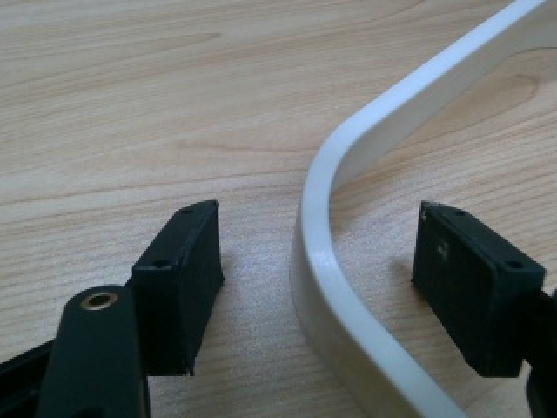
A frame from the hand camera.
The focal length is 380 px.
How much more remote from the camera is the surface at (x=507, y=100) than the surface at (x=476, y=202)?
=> The depth of the surface at (x=507, y=100) exceeds that of the surface at (x=476, y=202) by 0.9 inches.
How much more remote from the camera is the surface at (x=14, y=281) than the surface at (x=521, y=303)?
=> The depth of the surface at (x=14, y=281) exceeds that of the surface at (x=521, y=303) by 1.6 inches.
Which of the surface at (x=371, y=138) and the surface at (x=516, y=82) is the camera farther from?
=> Comparing the surface at (x=516, y=82) and the surface at (x=371, y=138), the more distant object is the surface at (x=516, y=82).
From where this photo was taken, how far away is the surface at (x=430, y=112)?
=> In this image, the depth of the surface at (x=430, y=112) is roughly 5.3 inches.
